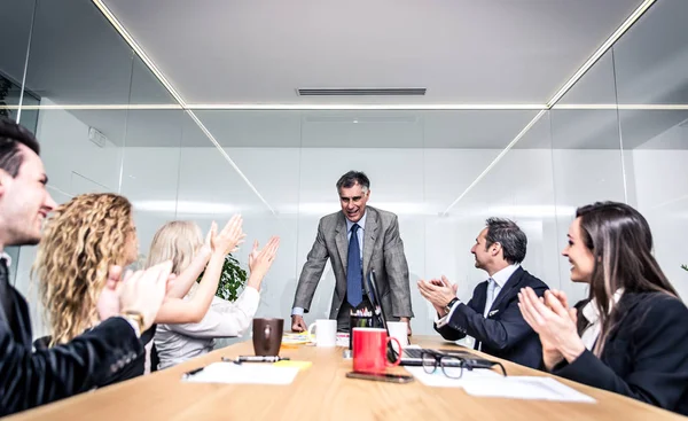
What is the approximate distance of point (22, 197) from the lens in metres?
1.03

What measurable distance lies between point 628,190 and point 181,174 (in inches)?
156

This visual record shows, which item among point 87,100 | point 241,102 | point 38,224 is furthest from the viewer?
point 241,102

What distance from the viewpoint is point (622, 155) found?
3361 mm

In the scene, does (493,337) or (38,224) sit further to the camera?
(493,337)

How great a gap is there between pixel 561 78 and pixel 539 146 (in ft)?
3.06

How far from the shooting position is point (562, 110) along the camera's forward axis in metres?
4.28

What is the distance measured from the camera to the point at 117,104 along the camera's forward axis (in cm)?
348

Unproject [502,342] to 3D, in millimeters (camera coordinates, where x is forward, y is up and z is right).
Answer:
(1924, -544, 656)

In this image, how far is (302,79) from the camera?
4.01 m

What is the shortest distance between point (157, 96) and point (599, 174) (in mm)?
3761

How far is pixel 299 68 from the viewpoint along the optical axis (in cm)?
380

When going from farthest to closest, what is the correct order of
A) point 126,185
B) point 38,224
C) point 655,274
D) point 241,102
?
point 241,102, point 126,185, point 655,274, point 38,224

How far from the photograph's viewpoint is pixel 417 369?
112 centimetres

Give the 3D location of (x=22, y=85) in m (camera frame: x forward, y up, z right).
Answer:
(2.40, 0.64, -1.66)

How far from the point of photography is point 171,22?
322 centimetres

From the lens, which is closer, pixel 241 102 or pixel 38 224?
pixel 38 224

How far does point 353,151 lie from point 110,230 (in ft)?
12.0

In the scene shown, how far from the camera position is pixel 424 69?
3.77m

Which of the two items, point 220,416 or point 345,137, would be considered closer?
point 220,416

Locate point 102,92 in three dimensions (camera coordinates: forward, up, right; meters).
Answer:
(3.30, 0.84, -1.71)

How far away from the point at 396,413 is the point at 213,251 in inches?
38.6

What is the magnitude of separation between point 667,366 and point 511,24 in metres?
2.66
